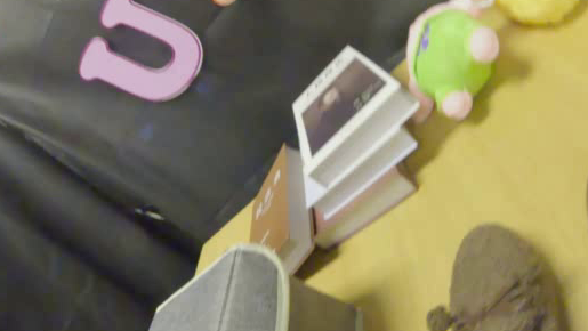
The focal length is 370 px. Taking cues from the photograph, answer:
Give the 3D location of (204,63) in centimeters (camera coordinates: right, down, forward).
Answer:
(-20.3, -29.3, 87.5)

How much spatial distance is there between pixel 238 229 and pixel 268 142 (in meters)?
0.287

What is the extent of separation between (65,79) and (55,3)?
0.262 metres

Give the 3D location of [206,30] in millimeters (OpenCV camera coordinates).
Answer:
(-184, -373, 820)

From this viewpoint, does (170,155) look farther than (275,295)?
Yes

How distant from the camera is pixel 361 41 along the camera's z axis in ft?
2.685

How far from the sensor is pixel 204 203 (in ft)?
3.757

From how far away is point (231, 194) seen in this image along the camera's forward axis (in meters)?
1.122

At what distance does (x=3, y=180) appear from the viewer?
859mm

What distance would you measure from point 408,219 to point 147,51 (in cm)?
75.4

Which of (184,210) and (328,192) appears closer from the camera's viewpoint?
(328,192)

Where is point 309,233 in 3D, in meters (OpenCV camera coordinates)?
(0.022, 0.099, 0.480)

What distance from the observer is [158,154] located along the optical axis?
1040 mm

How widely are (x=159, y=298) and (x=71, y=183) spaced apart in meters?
0.477

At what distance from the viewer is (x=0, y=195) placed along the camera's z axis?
2.676 feet

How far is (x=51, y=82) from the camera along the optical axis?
89.1 centimetres

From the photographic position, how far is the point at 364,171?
0.474 m

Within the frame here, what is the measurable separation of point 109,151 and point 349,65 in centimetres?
78.6

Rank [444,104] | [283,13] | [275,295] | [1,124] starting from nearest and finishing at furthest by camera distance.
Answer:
[275,295] < [444,104] < [283,13] < [1,124]

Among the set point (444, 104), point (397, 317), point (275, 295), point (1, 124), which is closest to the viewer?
point (275, 295)

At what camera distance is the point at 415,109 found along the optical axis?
1.454 ft

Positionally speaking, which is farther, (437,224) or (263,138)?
(263,138)

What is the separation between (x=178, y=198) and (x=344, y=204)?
74.7 cm
